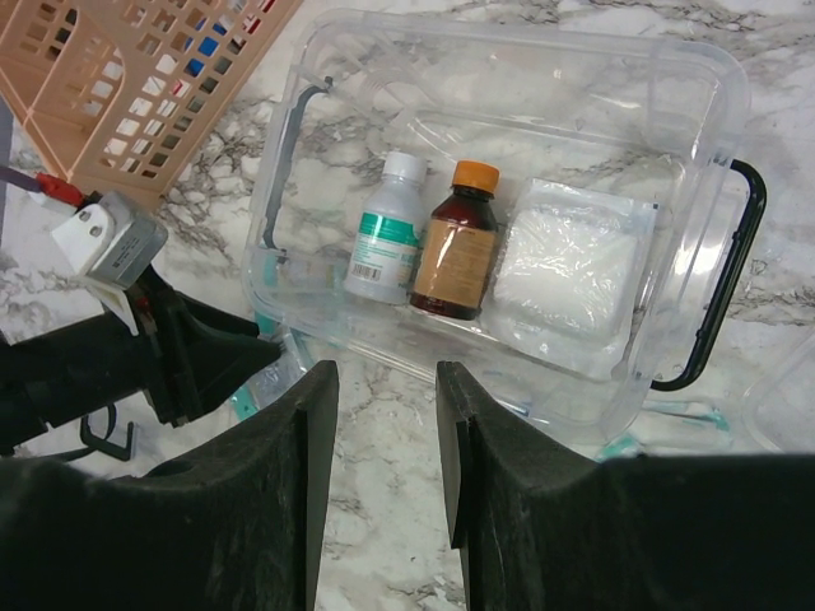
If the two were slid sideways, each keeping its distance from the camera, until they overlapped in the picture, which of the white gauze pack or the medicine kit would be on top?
the medicine kit
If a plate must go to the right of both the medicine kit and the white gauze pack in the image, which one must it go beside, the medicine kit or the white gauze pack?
the medicine kit
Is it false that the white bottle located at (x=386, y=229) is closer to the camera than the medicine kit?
yes
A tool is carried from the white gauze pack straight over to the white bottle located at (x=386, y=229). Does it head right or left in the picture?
left
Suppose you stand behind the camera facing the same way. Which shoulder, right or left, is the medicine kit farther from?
left
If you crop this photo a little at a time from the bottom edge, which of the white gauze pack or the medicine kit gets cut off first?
the white gauze pack
